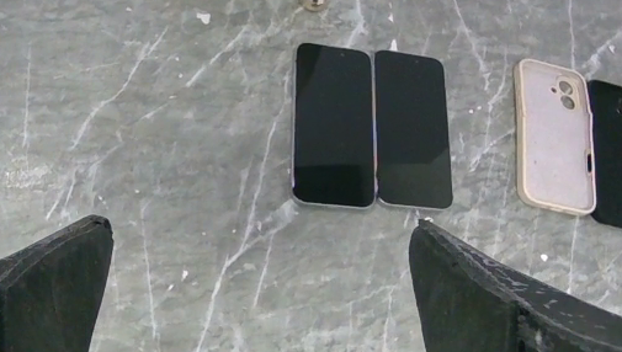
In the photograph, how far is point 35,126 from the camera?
15.19 inches

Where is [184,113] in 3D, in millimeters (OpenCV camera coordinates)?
(-103, -50, 423)

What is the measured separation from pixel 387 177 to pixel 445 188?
5.4 cm

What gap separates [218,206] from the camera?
1.337ft

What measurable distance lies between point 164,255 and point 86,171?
86mm

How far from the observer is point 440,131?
0.478 m

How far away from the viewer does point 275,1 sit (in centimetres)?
48.3

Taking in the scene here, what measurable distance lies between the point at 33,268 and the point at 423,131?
1.332 feet

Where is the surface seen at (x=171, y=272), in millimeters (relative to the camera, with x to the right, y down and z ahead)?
(-101, 70, 382)

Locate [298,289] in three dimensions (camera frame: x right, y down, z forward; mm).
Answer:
(-10, 86, 404)

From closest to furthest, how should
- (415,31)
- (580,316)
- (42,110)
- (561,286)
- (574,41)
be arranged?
(580,316) < (42,110) < (561,286) < (415,31) < (574,41)

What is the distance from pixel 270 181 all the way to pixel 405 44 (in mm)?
197

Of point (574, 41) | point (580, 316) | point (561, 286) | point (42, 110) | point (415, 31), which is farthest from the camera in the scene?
point (574, 41)

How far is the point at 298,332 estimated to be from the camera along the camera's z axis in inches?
15.52

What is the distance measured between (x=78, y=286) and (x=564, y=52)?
567 mm

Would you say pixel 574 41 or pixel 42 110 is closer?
pixel 42 110

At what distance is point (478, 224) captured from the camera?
468 mm

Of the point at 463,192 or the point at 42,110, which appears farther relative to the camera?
the point at 463,192

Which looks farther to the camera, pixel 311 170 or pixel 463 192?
pixel 463 192

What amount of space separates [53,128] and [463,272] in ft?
1.202

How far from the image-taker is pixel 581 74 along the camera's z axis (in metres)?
0.562

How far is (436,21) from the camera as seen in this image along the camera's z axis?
1.736 ft

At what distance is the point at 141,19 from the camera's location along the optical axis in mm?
439
